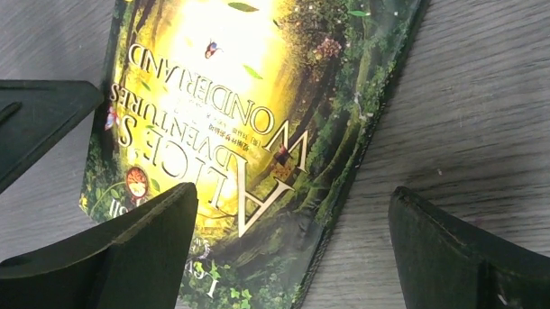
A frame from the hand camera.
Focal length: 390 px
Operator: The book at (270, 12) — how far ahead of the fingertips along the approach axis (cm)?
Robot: About 6.0 centimeters.
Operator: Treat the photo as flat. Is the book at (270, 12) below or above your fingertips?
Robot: Above.
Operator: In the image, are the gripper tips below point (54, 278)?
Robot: No.
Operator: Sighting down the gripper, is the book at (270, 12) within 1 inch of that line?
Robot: No.
